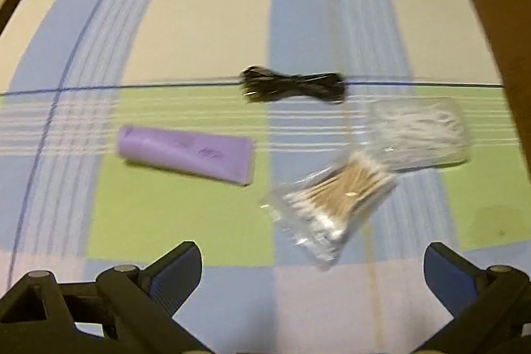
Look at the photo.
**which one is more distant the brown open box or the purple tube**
The brown open box

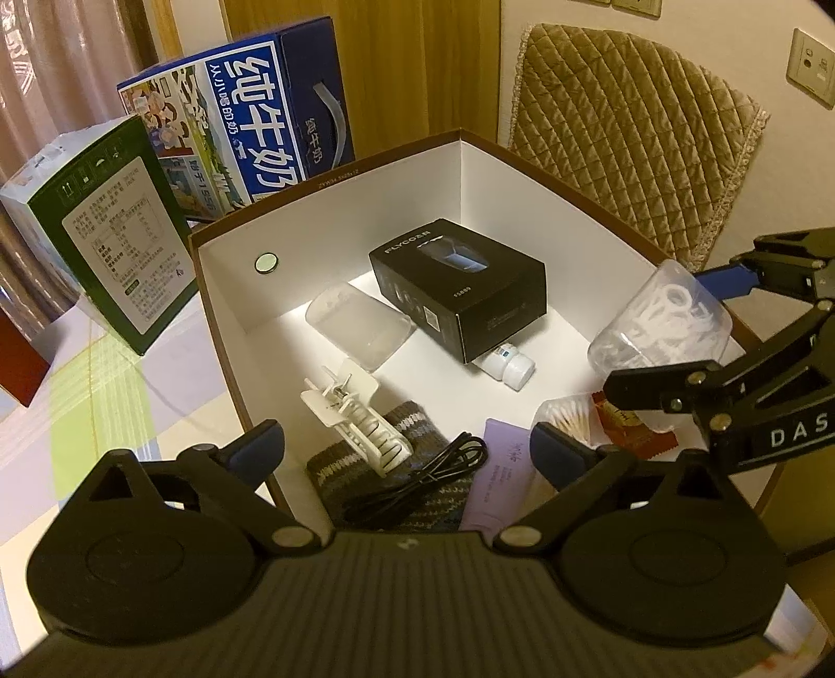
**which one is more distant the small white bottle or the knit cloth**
The small white bottle

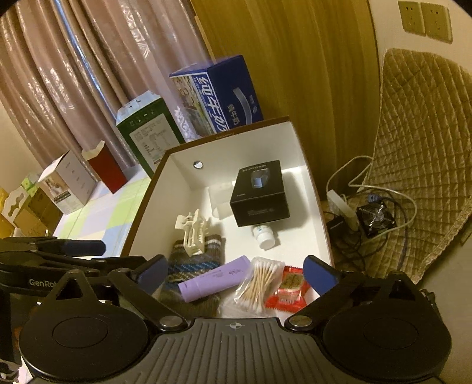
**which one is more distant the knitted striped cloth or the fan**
The fan

